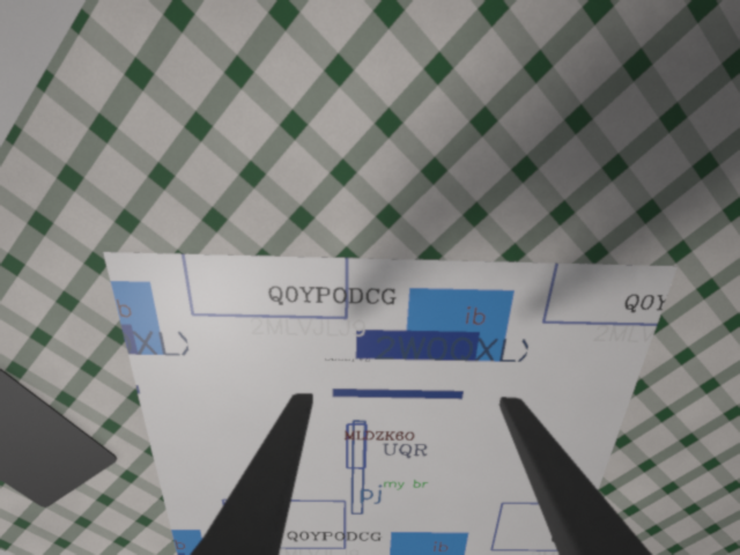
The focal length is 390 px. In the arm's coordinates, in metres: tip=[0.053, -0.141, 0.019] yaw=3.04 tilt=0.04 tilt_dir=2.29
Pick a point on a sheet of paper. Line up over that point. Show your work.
Sheet of paper: pixel (380, 387)
Spot straight below the gripper: (398, 344)
Error right in the image ≈ -0.006 m
Error up in the image ≈ -0.022 m
Image right, in the arm's axes = (cos(yaw), sin(yaw)) = (cos(3.04), sin(3.04)) = (-0.995, 0.101)
Image up, in the arm's axes = (-sin(yaw), cos(yaw)) = (-0.101, -0.995)
Move = error right × image right + error up × image up = -0.006 × (-0.995, 0.101) + (-0.022) × (-0.101, -0.995) = (0.008, 0.021) m
New position = tip + move = (0.053, -0.141) + (0.008, 0.021) = (0.061, -0.120) m
Distance to move = √(0.008² + 0.021²) = 0.022 m
Lined up already (within 0.02 m)? 0.022 ≥ 0.02, so no
